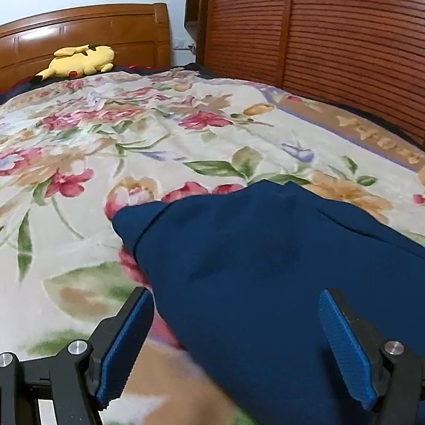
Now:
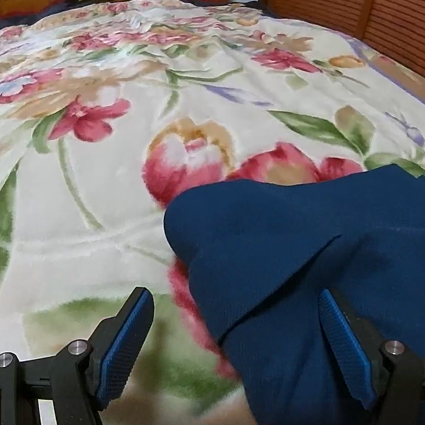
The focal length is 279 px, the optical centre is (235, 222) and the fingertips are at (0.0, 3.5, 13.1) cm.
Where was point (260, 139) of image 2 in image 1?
[174, 182]
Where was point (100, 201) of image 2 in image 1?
[81, 225]
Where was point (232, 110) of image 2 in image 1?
[158, 167]
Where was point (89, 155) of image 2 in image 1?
[72, 203]
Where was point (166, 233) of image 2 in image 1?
[116, 232]
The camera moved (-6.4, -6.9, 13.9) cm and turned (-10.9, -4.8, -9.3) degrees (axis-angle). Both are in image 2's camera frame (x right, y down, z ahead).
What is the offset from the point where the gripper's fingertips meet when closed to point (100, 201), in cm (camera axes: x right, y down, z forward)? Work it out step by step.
In image 1: (81, 225)
Lens distortion: significant, but it mostly cancels in the depth
Without the rotation = (81, 225) rotated by (10.9, 4.8, 9.3) degrees = (113, 150)
Parallax in y = 150 − 201 = -51 px
Pixels from centre = 150 − 222 = -72 px
Depth = (focal length × move down − pixels from centre × move ahead) / parallax = (279 × (-6.9) − (-72) × 13.9) / (-51) = (-1925.1 − (-1000.8)) / (-51) = -924.3 / (-51) = 18.1 cm
Right of the camera ≈ -9.5 cm
Down from the camera ≈ -1.5 cm
Offset = (right, down, depth) − fingertips = (-9.5, -1.5, 18.1) − (0.0, 3.5, 13.1) = (-9.5, -5.0, 5.0) cm
Between the fingers? no
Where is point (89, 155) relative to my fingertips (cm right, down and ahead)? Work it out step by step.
In image 1: (72, 203)
Lens distortion: significant, but it mostly cancels in the depth
Without the rotation = (72, 203) rotated by (10.9, 4.8, 9.3) degrees = (106, 126)
Parallax in y = 126 − 155 = -29 px
Pixels from centre = 126 − 222 = -96 px
Depth = (focal length × move down − pixels from centre × move ahead) / parallax = (279 × (-6.9) − (-96) × 13.9) / (-29) = (-1925.1 − (-1334.4)) / (-29) = -590.7 / (-29) = 20.4 cm
Right of the camera ≈ -12.0 cm
Down from the camera ≈ -5.5 cm
Offset = (right, down, depth) − fingertips = (-12.0, -5.5, 20.4) − (0.0, 3.5, 13.1) = (-12.0, -9.0, 7.3) cm
Between the fingers? no
